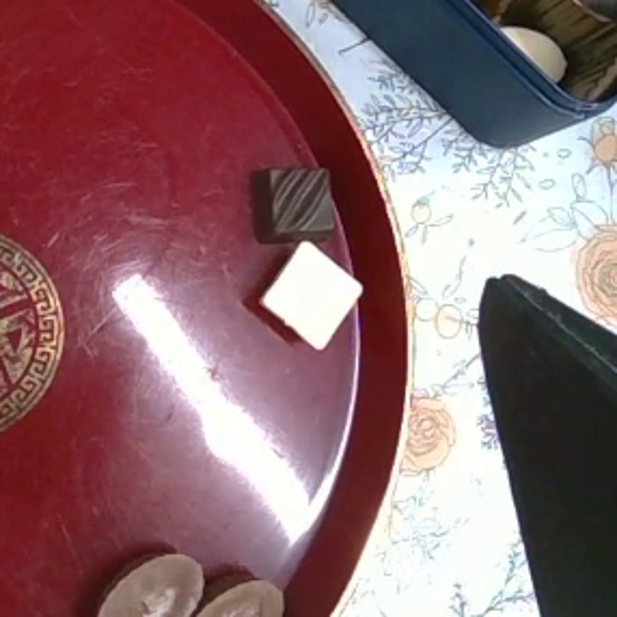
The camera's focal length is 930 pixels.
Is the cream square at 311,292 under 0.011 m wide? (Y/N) N
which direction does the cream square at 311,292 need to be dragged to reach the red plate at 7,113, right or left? left
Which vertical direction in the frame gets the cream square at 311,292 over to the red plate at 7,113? up
